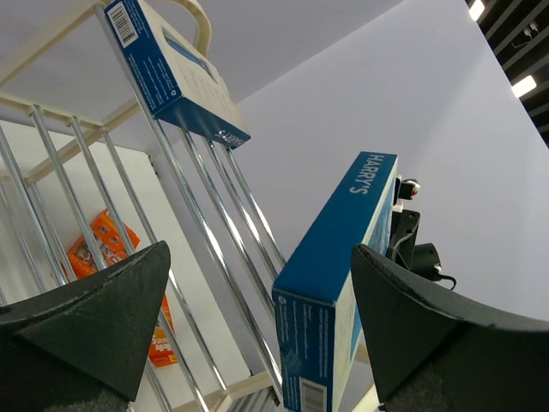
So which is further, the point at x=458, y=399 or the point at x=72, y=40? Return JSON. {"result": "point at x=72, y=40"}
Next: the point at x=438, y=296 or the point at x=525, y=88, which is closer to the camera? Return JSON. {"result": "point at x=438, y=296"}
Give me the range from the camera to the point at x=463, y=33. (in centimeters) Return JSON. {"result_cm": 83.8}
How far away from the viewer does the point at x=395, y=380 sit in centimeters? Return JSON. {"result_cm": 9.5}
What is the depth value of the point at x=44, y=334 in centimeters? Return JSON. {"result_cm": 6.7}
Can you measure the point at x=44, y=334 to the point at x=525, y=88 in centimeters? Return JSON. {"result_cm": 355.4}
What is the true 3D distance from the point at x=438, y=296 to the point at x=395, y=380 in centimeters? Return JSON. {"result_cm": 2.9}
